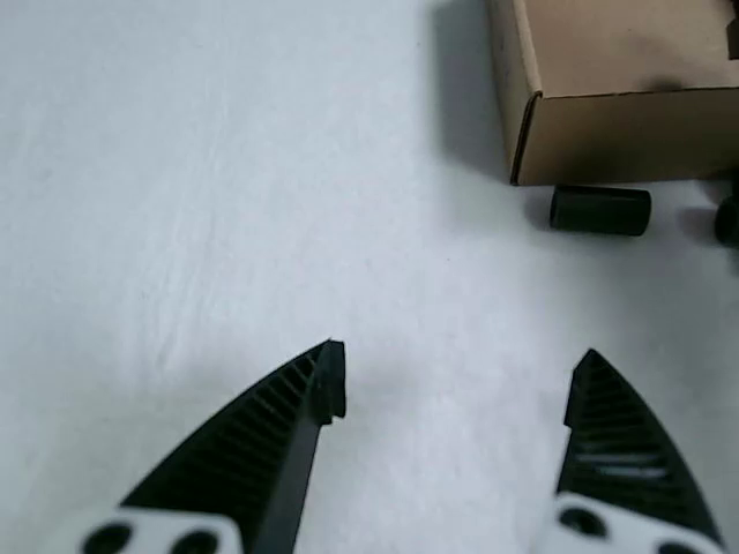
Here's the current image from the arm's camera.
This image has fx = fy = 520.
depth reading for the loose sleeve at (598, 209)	20 centimetres
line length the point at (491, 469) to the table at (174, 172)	20 centimetres
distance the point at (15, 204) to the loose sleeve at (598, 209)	27 centimetres
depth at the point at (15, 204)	25 centimetres
